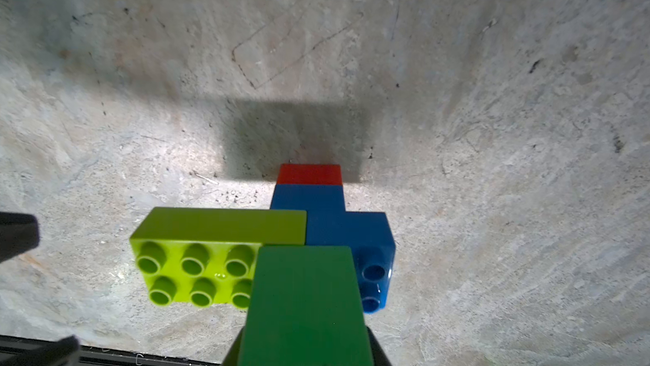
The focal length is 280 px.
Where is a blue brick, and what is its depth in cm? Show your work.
Position in the image: (299, 197)
Endpoints: (272, 197), (343, 198)
Size in the image = sqrt((343 - 272)^2 + (198 - 197)^2) = 71 px
Real size ≈ 3.1 cm
Depth = focal length * real size / size in the image = 280 * 3.1 / 71 = 12.2 cm
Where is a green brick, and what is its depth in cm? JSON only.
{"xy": [196, 248], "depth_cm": 10.1}
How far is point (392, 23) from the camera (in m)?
0.117
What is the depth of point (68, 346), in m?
0.113
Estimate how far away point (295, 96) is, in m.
0.133
